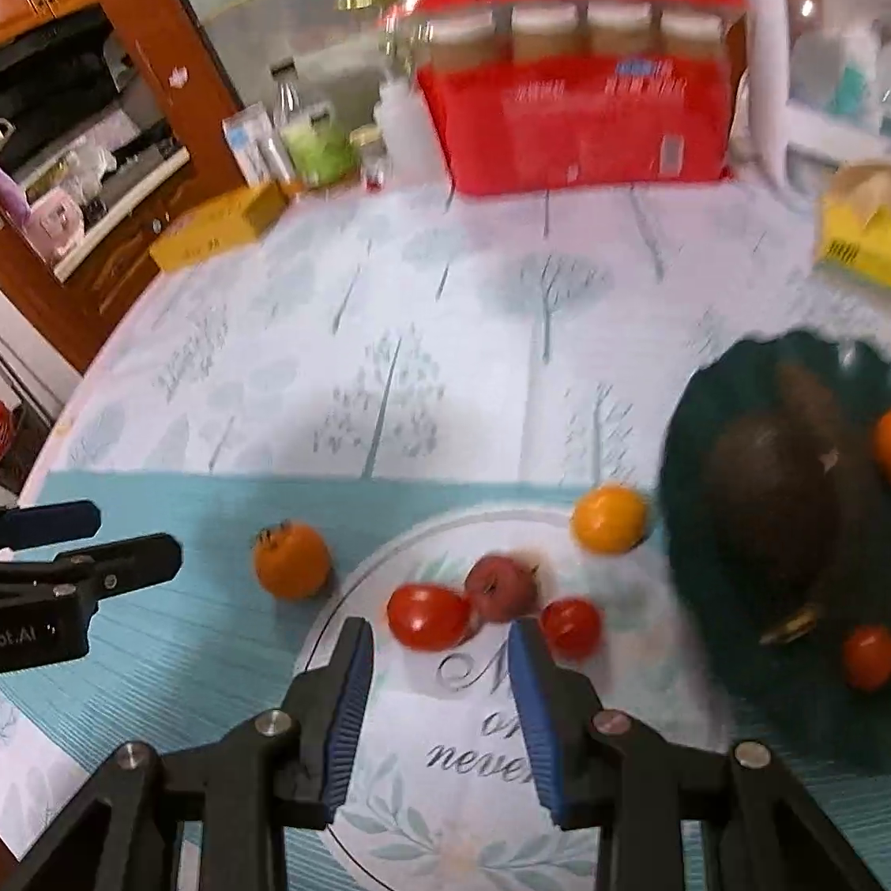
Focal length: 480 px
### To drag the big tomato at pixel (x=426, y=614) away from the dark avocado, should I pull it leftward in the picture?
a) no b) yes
b

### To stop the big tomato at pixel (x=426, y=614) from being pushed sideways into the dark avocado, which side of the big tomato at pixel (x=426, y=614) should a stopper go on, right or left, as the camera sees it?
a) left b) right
b

